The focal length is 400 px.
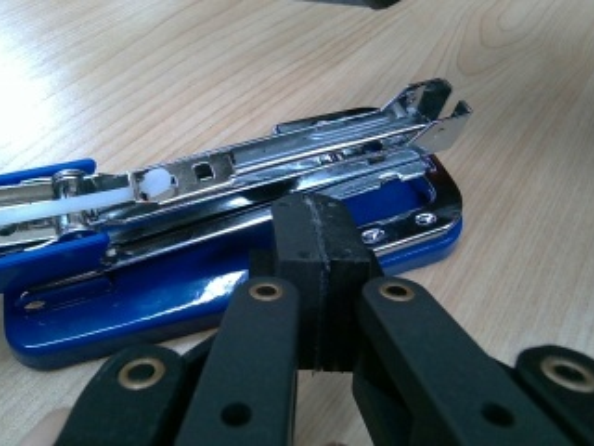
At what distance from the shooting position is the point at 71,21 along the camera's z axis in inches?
7.10

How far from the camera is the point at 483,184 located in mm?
153

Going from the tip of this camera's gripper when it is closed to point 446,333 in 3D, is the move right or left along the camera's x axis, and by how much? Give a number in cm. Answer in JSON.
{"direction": "right", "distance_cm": 1.8}

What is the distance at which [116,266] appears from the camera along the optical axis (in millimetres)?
94

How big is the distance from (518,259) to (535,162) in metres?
0.049

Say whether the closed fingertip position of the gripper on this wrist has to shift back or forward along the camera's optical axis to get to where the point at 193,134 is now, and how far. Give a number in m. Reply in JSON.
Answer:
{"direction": "forward", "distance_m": 0.037}

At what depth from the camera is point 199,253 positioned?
107mm

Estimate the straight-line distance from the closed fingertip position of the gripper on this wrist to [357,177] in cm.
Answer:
2.1

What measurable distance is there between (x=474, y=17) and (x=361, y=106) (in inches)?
4.14

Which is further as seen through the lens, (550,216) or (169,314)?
(550,216)

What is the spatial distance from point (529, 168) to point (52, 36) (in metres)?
0.209

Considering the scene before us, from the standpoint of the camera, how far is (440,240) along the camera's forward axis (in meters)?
0.123

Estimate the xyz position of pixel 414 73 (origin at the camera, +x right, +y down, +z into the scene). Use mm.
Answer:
(53, -68, 187)

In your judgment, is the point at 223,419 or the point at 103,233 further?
the point at 103,233

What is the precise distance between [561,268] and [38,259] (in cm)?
15.1

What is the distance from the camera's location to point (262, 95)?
16.6cm

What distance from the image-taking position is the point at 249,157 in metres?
0.104

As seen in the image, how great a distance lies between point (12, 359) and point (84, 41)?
0.461ft

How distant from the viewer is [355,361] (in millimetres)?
68

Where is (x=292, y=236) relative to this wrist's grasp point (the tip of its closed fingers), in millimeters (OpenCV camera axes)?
(-2, 0, -42)

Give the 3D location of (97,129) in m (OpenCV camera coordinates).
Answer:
(-0.075, -0.035, 0.145)

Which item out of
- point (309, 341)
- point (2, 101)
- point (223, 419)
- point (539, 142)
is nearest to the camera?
point (223, 419)

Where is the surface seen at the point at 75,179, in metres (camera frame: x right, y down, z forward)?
(-0.053, -0.010, 0.091)

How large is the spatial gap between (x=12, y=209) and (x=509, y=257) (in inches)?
5.63

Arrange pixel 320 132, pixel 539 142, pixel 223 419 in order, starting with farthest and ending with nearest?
pixel 539 142 → pixel 320 132 → pixel 223 419

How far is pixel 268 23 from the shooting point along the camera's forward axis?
0.197 meters

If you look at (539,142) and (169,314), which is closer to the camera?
(169,314)
